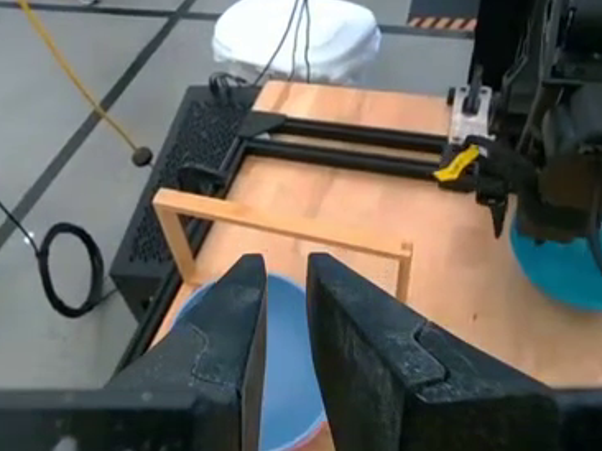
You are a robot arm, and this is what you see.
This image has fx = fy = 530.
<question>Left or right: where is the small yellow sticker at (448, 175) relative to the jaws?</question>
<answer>Right.</answer>
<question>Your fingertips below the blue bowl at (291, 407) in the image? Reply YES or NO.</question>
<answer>NO.</answer>
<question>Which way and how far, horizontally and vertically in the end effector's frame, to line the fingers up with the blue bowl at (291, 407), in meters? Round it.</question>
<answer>0.03 m to the right, then 0.26 m down.</answer>
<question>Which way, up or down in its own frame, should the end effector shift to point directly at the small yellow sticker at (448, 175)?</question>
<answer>Down.</answer>
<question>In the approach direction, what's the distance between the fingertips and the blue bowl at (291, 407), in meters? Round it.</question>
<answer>0.25 m.</answer>
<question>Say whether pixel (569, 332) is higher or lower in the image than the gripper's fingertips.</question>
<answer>Lower.</answer>
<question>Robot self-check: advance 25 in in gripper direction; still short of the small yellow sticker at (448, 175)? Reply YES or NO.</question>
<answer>NO.</answer>
